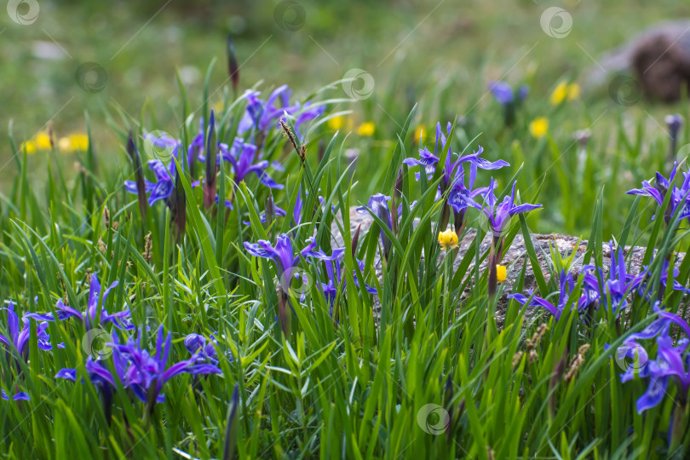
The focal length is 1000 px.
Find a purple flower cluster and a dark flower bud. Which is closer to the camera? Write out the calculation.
Purple flower cluster: pixel (142, 367), depth ≈ 54.0 cm
Dark flower bud: pixel (210, 163), depth ≈ 71.2 cm
Depths: 54.0 < 71.2
Answer: purple flower cluster
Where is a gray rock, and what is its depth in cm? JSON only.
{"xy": [508, 256], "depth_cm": 70.5}
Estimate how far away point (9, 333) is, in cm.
60.1
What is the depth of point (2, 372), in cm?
60.2
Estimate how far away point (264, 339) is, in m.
0.62
